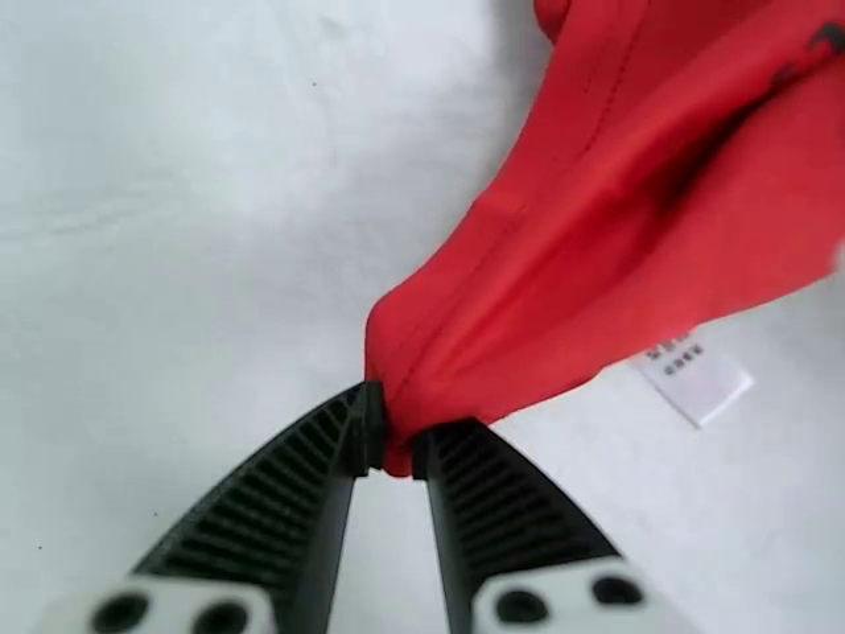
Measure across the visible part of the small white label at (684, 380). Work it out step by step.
Actual size ≈ 2.0 cm
Edges: (666, 399), (714, 351)
Size in pixels = √((714 − 666)² + (399 − 351)²) = 68 px
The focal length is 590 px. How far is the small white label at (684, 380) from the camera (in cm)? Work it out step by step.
Distance from the camera = focal length × actual size / size in pixels = 590 × 2.0 / 68 = 17.4 cm
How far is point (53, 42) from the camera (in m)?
0.20
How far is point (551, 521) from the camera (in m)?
0.09
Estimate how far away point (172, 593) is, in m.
0.07
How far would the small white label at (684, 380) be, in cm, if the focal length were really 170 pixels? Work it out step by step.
Distance from the camera = focal length × actual size / size in pixels = 170 × 2.0 / 68 = 5.0 cm
